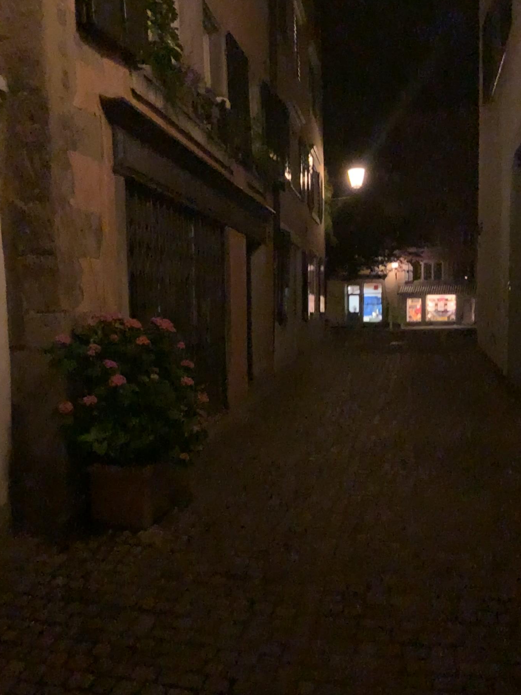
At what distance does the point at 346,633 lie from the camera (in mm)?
2675

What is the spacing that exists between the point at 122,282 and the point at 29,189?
3.25ft

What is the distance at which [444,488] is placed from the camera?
14.2ft

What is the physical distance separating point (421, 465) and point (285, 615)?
2.37 m

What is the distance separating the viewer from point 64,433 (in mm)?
3639

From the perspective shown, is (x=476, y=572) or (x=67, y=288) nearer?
(x=476, y=572)

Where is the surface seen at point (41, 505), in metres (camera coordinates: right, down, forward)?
(-1.32, 0.95, 3.75)

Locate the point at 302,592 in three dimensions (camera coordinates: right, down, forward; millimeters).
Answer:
(204, 1196, 3033)

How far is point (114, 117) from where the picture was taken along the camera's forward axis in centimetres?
421

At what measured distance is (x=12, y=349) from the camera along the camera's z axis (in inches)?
146

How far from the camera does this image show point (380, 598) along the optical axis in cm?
294

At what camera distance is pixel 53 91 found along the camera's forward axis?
3.66 meters

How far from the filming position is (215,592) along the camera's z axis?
3.04 meters

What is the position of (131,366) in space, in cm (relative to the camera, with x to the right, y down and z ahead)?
(-81, 12, 386)

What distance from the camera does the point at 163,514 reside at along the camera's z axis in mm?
3978

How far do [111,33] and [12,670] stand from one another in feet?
12.4

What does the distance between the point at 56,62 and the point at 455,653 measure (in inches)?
148

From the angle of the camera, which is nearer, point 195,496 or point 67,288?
point 67,288

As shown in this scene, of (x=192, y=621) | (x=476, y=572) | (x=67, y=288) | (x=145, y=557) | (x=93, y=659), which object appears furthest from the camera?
(x=67, y=288)

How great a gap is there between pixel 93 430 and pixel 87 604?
3.25 feet

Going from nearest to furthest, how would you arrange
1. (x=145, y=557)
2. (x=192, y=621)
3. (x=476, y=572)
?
(x=192, y=621)
(x=476, y=572)
(x=145, y=557)

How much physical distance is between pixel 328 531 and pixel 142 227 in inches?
104
